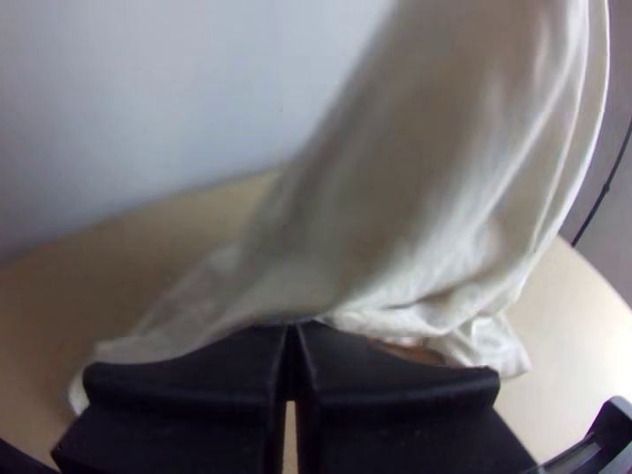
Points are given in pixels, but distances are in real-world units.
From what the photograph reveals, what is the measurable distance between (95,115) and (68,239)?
0.611 feet

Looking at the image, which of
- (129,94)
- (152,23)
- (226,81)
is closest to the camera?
(152,23)

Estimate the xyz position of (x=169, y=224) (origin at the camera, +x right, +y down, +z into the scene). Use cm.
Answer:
(-18.2, -1.7, 34.8)

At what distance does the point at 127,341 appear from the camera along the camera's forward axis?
0.216m

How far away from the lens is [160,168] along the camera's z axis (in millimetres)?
453

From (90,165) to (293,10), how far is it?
41.9 centimetres

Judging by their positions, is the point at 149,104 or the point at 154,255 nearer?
the point at 154,255

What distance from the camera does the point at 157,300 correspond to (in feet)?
0.858

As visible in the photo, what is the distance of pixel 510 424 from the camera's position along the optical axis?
19.1 cm

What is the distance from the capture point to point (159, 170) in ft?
1.487

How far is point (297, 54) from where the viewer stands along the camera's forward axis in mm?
469

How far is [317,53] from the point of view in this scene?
0.489 meters

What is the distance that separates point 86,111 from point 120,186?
0.146 m

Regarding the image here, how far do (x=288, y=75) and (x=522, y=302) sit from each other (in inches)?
20.03

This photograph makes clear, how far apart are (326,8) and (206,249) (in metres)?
0.466

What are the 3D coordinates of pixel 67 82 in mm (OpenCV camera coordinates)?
(-339, -222, 272)

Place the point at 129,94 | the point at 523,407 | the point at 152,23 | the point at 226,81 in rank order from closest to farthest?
1. the point at 523,407
2. the point at 152,23
3. the point at 129,94
4. the point at 226,81

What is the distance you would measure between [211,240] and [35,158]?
32.6cm

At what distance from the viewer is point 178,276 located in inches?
11.33

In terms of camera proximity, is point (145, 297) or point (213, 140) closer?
point (145, 297)

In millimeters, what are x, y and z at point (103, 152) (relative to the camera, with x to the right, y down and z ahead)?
(-326, -135, 372)

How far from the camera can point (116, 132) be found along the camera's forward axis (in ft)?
1.210

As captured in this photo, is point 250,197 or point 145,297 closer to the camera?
point 145,297
